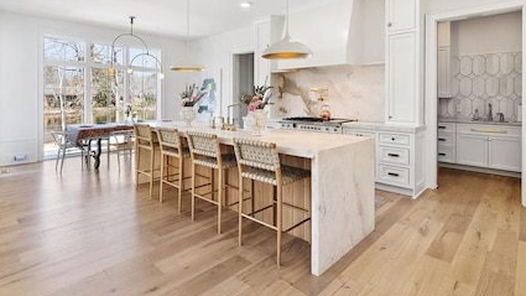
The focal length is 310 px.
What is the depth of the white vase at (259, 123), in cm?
303.6
